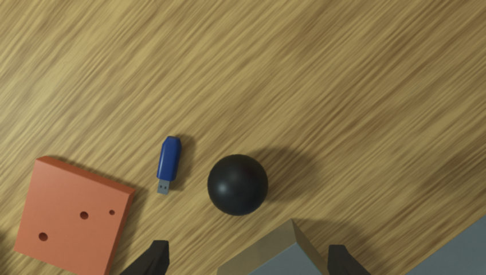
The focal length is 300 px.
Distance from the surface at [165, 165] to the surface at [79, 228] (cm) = 9
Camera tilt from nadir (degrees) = 11
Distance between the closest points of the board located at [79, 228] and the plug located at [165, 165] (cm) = 2
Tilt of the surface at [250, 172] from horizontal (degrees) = 50
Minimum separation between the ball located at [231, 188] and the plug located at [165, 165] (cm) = 3
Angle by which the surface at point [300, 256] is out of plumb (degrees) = 90
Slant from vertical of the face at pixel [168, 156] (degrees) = 90
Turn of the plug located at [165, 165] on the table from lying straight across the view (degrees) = 77
